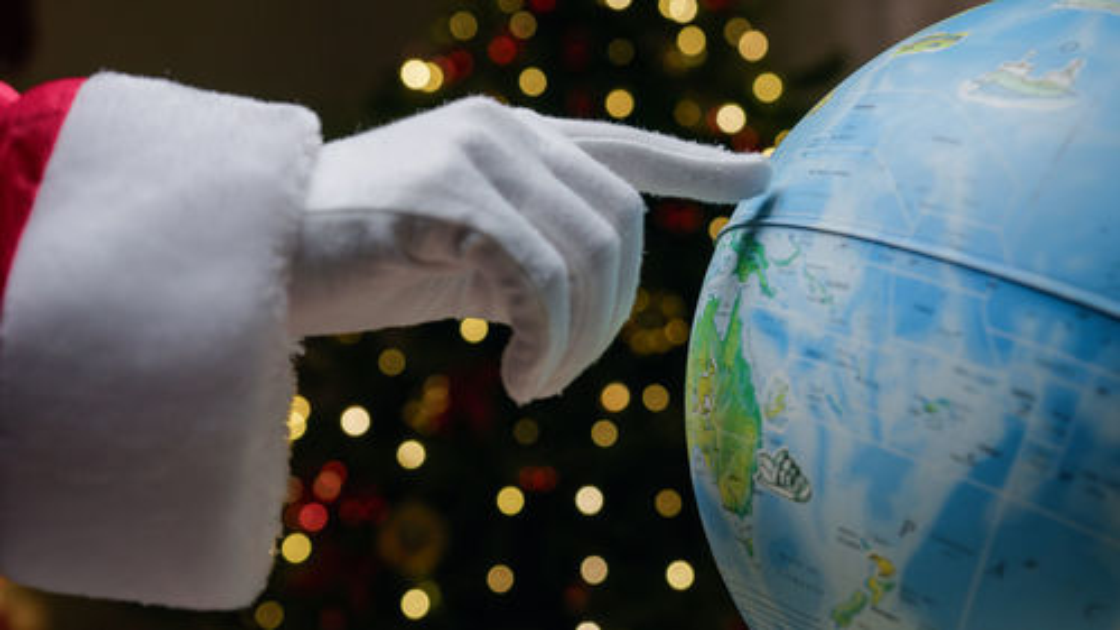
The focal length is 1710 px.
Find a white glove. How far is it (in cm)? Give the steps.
Location: (496, 229)
Edges: (299, 252), (764, 184)
Span in pixels = sqrt((764 - 299)**2 + (252 - 184)**2) = 470 px
Physical span ~ 18.5 cm
Distance = focal length * physical span / span in pixels = 1710 * 18.5 / 470 = 67.3 cm
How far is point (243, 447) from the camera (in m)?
0.648
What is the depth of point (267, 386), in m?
0.650
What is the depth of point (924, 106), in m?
0.740
